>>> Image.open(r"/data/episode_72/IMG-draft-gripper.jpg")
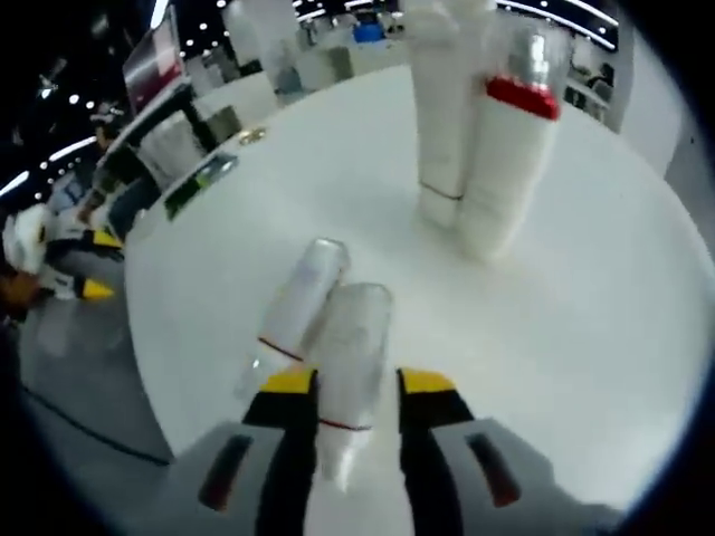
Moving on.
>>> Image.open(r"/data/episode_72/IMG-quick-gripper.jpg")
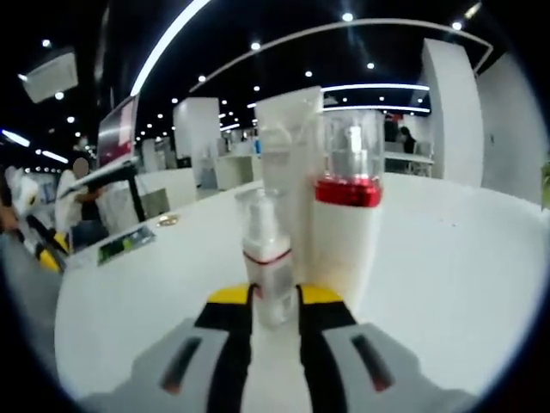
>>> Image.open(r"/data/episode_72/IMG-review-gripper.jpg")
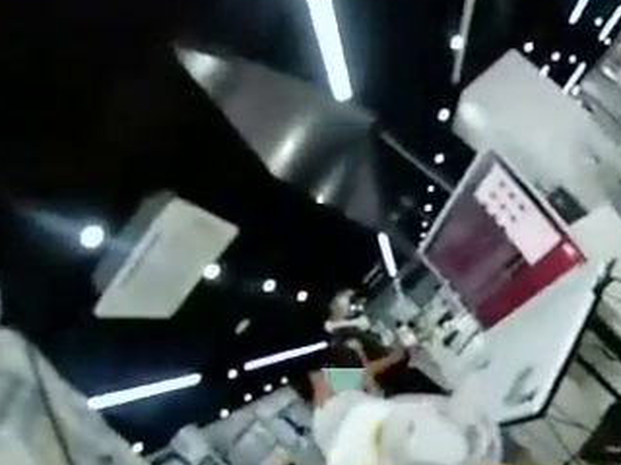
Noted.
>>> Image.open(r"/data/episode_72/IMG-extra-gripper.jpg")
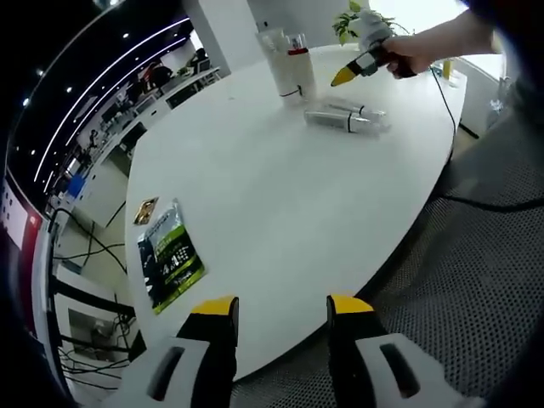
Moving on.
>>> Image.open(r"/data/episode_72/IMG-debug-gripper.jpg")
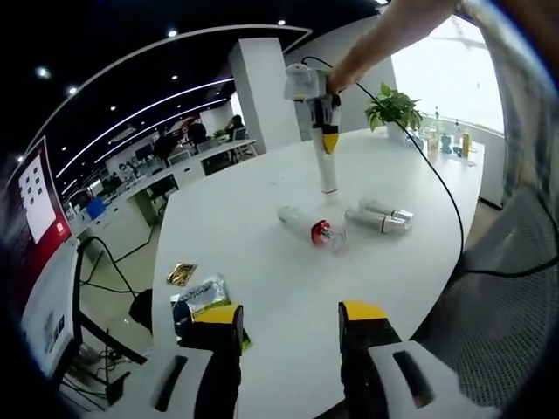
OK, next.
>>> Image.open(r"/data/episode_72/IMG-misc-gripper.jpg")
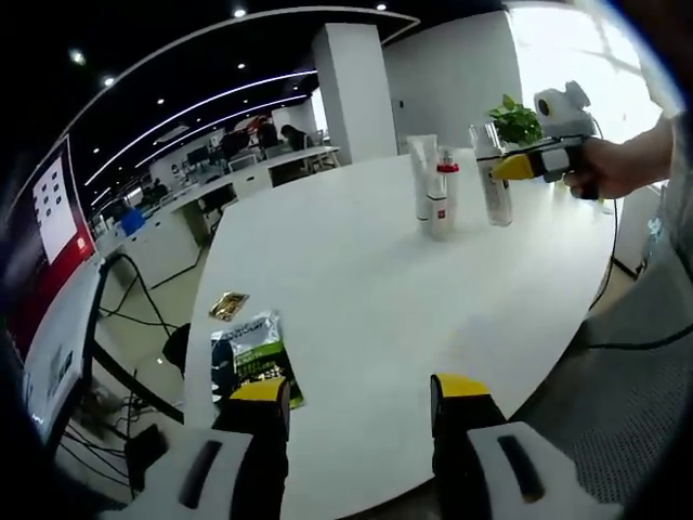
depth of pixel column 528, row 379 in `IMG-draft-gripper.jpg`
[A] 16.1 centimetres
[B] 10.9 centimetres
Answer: [B]
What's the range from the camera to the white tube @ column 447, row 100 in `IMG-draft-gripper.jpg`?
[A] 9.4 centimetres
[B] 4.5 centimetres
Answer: [A]
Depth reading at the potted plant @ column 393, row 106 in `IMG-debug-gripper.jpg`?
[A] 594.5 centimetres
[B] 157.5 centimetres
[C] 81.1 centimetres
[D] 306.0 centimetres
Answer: [C]
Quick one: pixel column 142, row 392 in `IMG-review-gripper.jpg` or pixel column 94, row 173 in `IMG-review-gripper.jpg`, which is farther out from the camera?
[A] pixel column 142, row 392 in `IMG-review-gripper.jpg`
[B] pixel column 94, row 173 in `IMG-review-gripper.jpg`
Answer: [A]
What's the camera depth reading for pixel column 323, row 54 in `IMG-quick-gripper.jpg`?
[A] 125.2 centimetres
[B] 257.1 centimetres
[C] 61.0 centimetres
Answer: [B]
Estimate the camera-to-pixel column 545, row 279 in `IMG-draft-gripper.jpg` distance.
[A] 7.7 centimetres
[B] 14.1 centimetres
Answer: [B]
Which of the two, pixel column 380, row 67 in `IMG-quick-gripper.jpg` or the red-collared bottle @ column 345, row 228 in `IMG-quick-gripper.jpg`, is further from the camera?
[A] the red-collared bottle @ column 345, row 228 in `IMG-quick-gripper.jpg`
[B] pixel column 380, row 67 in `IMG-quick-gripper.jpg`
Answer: [B]
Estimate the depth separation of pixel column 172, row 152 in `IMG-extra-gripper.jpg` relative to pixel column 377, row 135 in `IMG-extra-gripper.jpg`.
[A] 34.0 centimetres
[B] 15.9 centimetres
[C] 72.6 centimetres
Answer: [B]
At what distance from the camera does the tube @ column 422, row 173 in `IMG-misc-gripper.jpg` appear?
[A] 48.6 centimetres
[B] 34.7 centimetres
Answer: [B]
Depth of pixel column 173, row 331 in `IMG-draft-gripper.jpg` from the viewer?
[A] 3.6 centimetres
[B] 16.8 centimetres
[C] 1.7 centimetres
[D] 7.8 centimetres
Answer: [B]
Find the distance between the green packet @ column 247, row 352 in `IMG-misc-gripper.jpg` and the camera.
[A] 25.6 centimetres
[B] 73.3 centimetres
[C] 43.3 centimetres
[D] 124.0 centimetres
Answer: [A]
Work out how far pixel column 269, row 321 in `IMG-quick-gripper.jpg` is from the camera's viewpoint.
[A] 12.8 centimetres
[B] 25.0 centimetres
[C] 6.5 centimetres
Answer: [A]
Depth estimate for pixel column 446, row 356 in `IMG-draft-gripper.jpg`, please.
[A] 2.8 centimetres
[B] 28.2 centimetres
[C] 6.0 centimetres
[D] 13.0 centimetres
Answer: [D]
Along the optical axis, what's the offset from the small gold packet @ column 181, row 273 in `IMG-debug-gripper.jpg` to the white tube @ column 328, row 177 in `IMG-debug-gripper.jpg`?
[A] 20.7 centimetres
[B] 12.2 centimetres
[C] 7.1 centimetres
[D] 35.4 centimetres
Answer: [C]
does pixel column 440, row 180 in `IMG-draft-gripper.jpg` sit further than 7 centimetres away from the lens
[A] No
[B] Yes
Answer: [B]
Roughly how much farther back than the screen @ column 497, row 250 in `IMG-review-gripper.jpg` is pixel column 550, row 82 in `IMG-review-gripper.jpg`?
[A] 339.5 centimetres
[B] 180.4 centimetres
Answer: [A]
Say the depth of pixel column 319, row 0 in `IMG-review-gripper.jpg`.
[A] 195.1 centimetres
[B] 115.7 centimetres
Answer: [A]
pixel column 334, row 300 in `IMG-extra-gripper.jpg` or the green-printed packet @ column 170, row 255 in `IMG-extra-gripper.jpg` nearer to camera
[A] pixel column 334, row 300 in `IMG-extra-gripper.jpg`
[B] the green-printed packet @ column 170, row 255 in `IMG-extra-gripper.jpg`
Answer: [A]
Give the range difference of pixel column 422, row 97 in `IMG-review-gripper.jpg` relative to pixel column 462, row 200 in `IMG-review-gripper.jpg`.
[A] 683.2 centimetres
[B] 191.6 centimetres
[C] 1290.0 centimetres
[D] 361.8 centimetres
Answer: [D]
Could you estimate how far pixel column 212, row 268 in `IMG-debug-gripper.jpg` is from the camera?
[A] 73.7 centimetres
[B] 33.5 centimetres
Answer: [B]
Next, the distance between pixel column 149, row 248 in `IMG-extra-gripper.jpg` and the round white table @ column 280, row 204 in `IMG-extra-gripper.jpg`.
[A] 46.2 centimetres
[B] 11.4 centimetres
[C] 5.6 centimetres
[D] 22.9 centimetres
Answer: [D]
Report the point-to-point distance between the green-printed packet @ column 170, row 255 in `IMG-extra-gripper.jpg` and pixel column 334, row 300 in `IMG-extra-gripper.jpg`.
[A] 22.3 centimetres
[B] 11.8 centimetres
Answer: [A]
